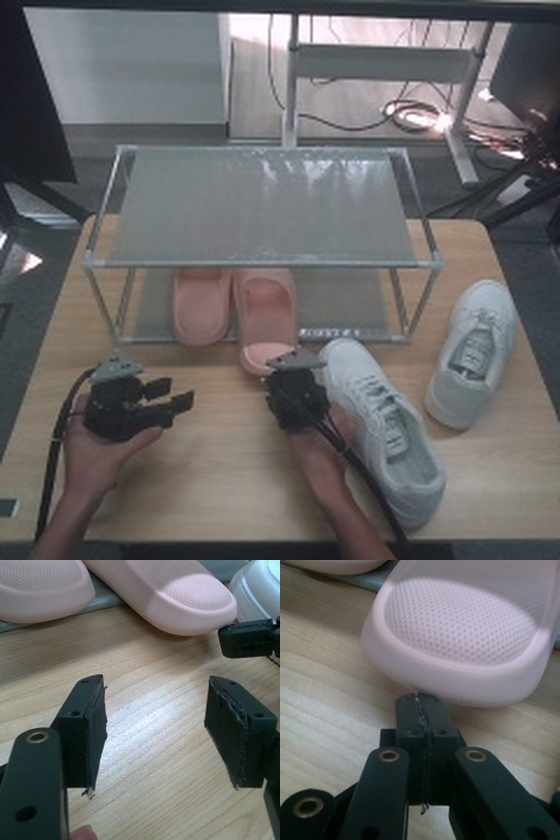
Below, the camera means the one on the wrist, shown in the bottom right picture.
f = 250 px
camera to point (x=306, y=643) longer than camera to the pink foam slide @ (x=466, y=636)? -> Yes.
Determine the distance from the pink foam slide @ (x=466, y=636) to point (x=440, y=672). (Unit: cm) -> The direct distance between the pink foam slide @ (x=466, y=636) and point (x=440, y=672) works out to 1.5 centimetres.
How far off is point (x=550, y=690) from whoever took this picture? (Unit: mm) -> Point (x=550, y=690) is at a depth of 147 millimetres.
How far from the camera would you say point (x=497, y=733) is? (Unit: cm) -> The camera sees point (x=497, y=733) at a depth of 13.2 centimetres.
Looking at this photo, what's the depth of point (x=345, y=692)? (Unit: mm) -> The depth of point (x=345, y=692) is 137 millimetres.
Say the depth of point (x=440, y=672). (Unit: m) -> Along the camera's viewing axis, point (x=440, y=672) is 0.085 metres out.
